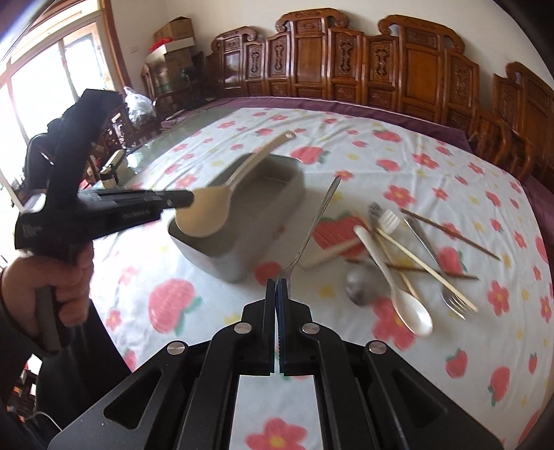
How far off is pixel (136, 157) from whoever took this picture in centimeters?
65.1 centimetres

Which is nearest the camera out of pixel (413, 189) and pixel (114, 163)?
Pixel (413, 189)

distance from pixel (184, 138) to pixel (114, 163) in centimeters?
26.7 centimetres

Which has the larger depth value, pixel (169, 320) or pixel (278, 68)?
Pixel (278, 68)

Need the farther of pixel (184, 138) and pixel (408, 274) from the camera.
Pixel (184, 138)

